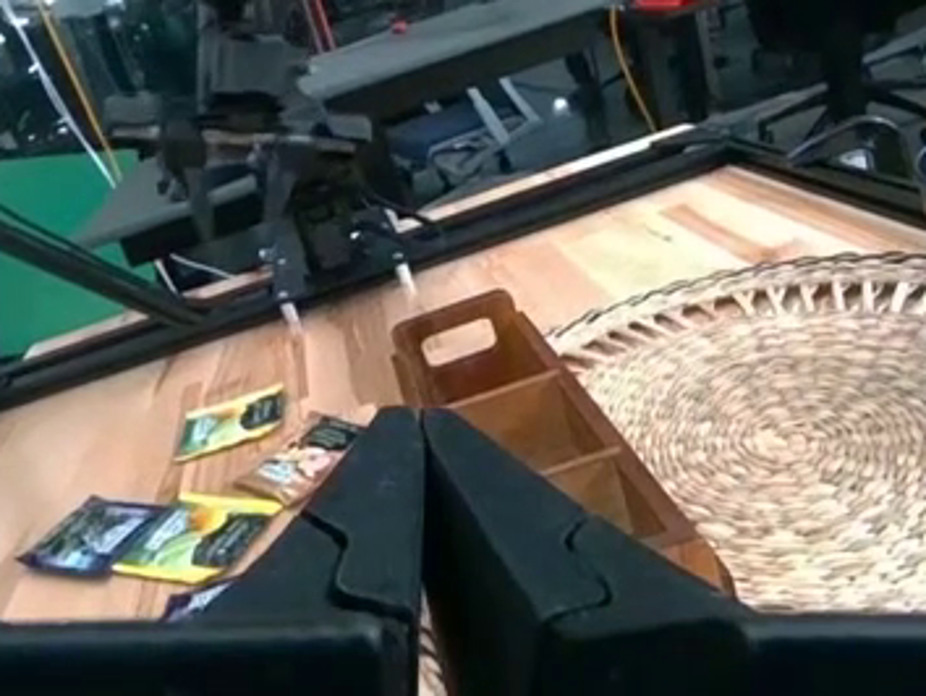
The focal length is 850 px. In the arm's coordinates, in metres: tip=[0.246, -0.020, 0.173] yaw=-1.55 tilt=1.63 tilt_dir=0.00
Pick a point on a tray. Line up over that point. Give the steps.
Tray: at (527, 388)
Going straight down, the gripper lands: below the image
Gap right in the image: about 0.034 m
Gap up in the image: about 0.269 m
Image right, in the arm's axes = (cos(yaw), sin(yaw)) = (cos(-1.55), sin(-1.55)) = (0.021, -1.000)
Image up, in the arm's axes = (-sin(yaw), cos(yaw)) = (1.000, 0.021)
Move = gap right * image right + gap up * image up = 0.034 * (0.021, -1.000) + 0.269 * (1.000, 0.021) = (0.270, -0.028) m
Target = tip + move = (0.246, -0.020) + (0.270, -0.028) = (0.516, -0.048) m
Distance to move = sqrt(0.270^2 + (-0.028)^2) = 0.271 m
Already lined up (within 0.02 m)? 0.271 >= 0.02, so no
